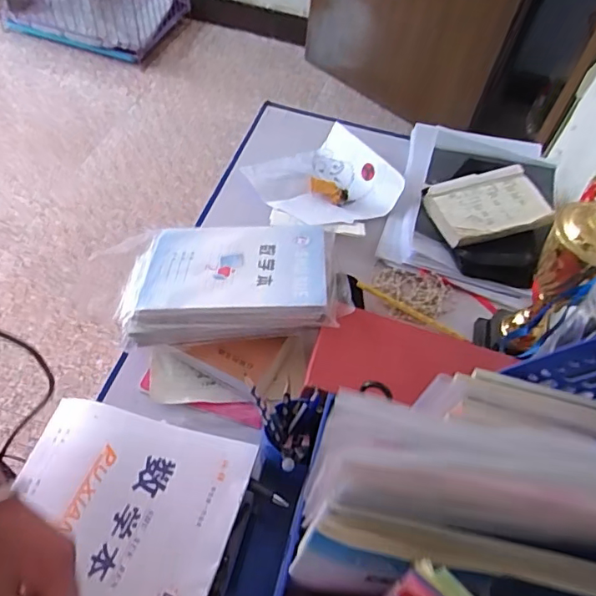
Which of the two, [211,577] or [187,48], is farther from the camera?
[187,48]

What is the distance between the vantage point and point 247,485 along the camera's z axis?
49.4 cm

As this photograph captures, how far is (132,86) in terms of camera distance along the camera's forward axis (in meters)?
1.744

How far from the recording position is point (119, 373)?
56.9 cm

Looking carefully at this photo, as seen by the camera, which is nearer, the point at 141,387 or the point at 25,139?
the point at 141,387

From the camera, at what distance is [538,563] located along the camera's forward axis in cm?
26.7

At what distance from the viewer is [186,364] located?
0.597 m

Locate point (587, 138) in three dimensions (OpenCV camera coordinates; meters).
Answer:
(0.432, -0.239, 0.772)

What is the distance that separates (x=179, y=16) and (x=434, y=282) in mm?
1706

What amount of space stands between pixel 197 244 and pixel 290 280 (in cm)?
13.6

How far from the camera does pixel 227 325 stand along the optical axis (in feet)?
1.840

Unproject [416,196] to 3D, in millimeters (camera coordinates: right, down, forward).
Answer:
(178, -153, 777)

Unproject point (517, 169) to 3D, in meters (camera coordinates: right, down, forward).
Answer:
(0.321, -0.188, 0.753)

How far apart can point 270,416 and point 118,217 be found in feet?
3.710

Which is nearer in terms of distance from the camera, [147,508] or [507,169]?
[147,508]

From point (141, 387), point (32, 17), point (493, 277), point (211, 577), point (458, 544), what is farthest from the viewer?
point (32, 17)

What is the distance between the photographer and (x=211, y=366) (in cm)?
57.1

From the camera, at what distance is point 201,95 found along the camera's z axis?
1785mm

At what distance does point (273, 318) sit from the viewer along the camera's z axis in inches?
21.92

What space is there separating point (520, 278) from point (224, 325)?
1.306 feet

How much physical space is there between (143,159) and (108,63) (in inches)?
18.71

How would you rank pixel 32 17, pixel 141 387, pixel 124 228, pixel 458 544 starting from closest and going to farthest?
pixel 458 544 < pixel 141 387 < pixel 124 228 < pixel 32 17

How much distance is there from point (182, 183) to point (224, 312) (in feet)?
3.520
